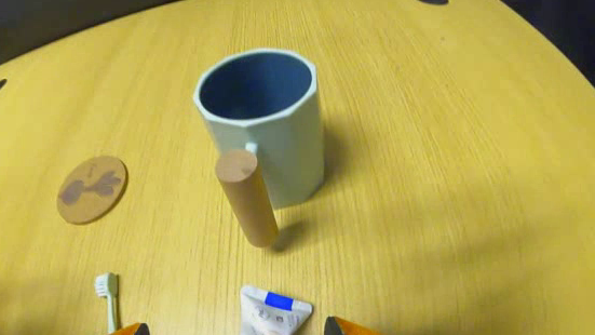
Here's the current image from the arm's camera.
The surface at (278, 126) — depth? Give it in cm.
It's 19.6cm away.
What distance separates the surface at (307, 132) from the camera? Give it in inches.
Roughly 8.5in.
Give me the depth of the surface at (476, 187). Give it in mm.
Depth: 262mm.
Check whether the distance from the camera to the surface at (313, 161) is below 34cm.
Yes.
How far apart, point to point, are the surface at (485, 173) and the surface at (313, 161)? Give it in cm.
About 15.5cm, straight-line.
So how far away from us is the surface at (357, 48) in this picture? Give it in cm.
It's about 39.2cm away.
